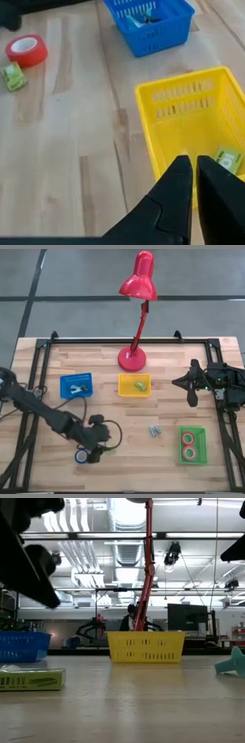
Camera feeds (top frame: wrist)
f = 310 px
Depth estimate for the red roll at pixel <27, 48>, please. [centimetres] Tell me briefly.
The red roll at pixel <27, 48> sits 53 centimetres from the camera.
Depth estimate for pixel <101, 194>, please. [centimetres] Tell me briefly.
Pixel <101, 194> sits 33 centimetres from the camera.
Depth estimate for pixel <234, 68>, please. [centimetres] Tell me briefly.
Pixel <234, 68> sits 43 centimetres from the camera.
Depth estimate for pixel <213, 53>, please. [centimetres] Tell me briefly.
Pixel <213, 53> sits 46 centimetres from the camera.
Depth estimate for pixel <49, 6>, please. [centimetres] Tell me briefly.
Pixel <49, 6> sits 66 centimetres from the camera.
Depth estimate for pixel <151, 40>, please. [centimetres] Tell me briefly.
Pixel <151, 40> sits 47 centimetres from the camera.
